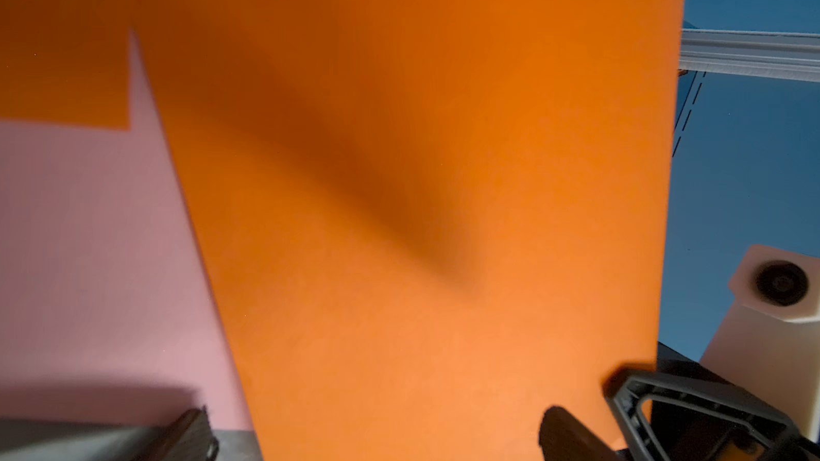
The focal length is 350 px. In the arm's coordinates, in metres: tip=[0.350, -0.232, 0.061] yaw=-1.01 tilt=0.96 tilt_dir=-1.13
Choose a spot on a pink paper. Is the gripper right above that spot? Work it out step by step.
Pink paper: pixel (44, 259)
Spot straight below the gripper: (305, 373)
Error right in the picture ~ -0.037 m
Error up in the picture ~ 0.058 m
Picture right, in the arm's axes = (cos(yaw), sin(yaw)) = (cos(-1.01), sin(-1.01)) = (0.532, -0.847)
Picture up, in the arm's axes = (-sin(yaw), cos(yaw)) = (0.847, 0.532)
Move = error right * picture right + error up * picture up = -0.037 * (0.532, -0.847) + 0.058 * (0.847, 0.532) = (0.029, 0.062) m
New position = tip + move = (0.350, -0.232) + (0.029, 0.062) = (0.379, -0.170) m
Distance to move = sqrt(0.029**2 + 0.062**2) = 0.068 m
Lined up (within 0.02 m)? 0.068 >= 0.02, so no
